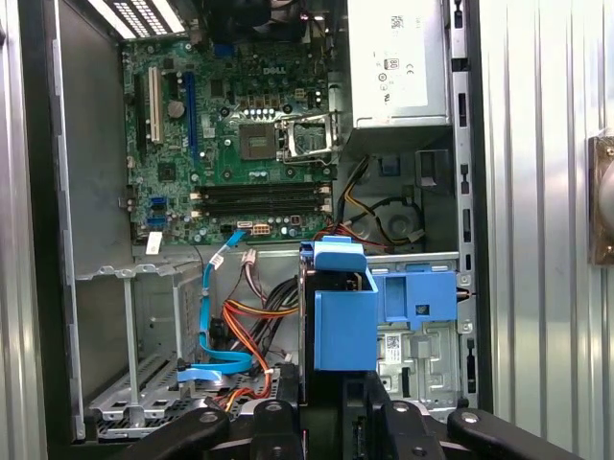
How far is point (x=38, y=160) from me, looking through this camera?
A: 1215 millimeters B: 295 millimeters C: 598 millimeters D: 145 millimeters
-> B
what depth is the white sticker at (x=397, y=57) at
A: 1115 millimeters B: 472 millimeters C: 307 millimeters D: 725 millimeters
-> C
distance camera the disk at (x=342, y=326)
A: 74 millimeters B: 119 millimeters C: 46 millimeters D: 29 millimeters
-> B
Tell me if point (x=588, y=153) is nearer to the camera than 200 millimeters.
A: No B: Yes
-> A
How far from the camera would you say point (x=582, y=36) is?
A: 463 millimeters B: 756 millimeters C: 284 millimeters
-> A
Point (x=538, y=71): more than 200 millimeters from the lens or not?
A: Yes B: No
-> A
From this vantage point, how far off is the green motherboard at (x=239, y=144)?
A: 449 millimeters B: 238 millimeters C: 845 millimeters D: 1591 millimeters
-> A
